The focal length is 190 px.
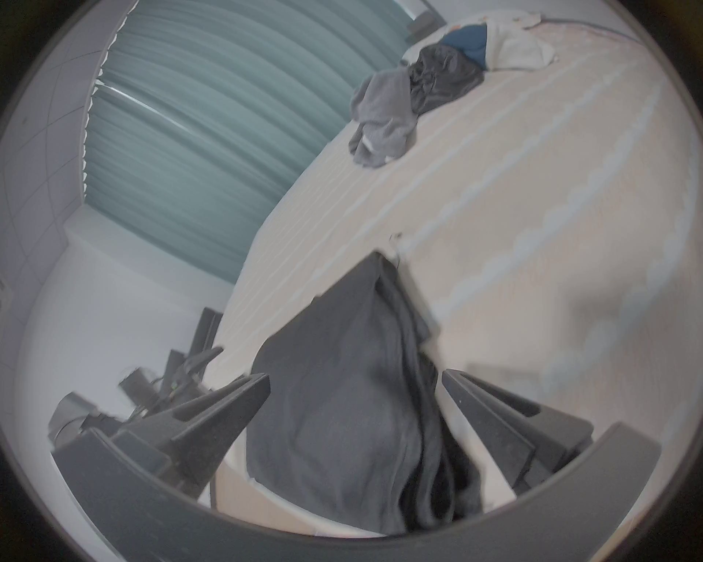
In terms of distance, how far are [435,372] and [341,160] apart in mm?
606

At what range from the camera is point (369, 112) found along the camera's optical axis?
25.3 centimetres

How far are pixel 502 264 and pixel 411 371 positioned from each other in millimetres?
94

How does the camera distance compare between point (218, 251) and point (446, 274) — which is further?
point (218, 251)

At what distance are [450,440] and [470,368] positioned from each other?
0.045 metres

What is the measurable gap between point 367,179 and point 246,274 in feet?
2.541

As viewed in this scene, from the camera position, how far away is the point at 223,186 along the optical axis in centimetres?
136.6

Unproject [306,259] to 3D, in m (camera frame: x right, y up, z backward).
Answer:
(-0.084, 0.040, -0.348)

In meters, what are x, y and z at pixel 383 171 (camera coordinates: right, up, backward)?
(0.053, 0.180, -0.284)

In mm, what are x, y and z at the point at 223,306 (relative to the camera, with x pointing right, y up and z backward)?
(-1664, -329, -2175)

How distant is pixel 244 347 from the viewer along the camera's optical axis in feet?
1.403

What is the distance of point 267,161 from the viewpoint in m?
1.283

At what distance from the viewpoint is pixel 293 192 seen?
37.18 inches

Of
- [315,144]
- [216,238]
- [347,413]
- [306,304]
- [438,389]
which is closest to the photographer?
[438,389]

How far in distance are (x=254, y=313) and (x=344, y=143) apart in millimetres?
670

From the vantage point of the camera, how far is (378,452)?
0.321ft

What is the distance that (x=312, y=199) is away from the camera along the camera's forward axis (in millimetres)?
530

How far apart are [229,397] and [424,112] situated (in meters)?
0.480

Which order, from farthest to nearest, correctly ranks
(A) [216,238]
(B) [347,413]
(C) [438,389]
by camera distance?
(A) [216,238], (B) [347,413], (C) [438,389]

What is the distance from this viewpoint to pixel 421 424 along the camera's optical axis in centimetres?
9.5

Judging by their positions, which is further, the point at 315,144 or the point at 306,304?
the point at 315,144

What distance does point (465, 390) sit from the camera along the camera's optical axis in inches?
2.68

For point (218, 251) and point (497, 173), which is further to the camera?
point (218, 251)
